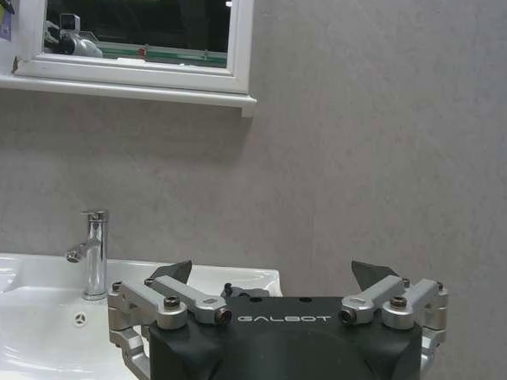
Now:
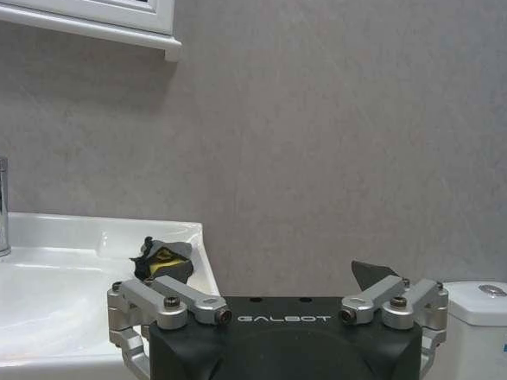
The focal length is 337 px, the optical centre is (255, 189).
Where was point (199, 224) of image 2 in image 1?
[276, 272]
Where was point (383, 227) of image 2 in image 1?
[477, 275]
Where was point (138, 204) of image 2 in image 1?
[218, 251]
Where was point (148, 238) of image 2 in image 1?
[228, 285]
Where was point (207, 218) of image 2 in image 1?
[284, 265]
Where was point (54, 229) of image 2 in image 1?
[144, 275]
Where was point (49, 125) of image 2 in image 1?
[142, 181]
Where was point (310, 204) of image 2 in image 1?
[391, 250]
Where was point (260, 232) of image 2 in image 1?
[338, 280]
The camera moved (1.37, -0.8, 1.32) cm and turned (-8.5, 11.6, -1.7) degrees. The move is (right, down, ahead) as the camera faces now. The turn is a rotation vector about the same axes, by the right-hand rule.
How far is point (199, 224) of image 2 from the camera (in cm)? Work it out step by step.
In image 1: (276, 272)
Lens distortion: small
Without the rotation = (276, 272) rotated by (8.5, -11.6, 1.7) degrees = (206, 220)
Shift in x = 206 - 199 = 7 px, too small to triangulate
Estimated depth ≈ 77.8 cm
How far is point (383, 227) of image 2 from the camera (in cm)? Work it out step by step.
In image 1: (477, 275)
Lens distortion: small
Without the rotation = (477, 275) rotated by (8.5, -11.6, 1.7) degrees = (384, 222)
Shift in y = 222 - 227 = -5 px, too small to triangulate
Estimated depth ≈ 92.3 cm
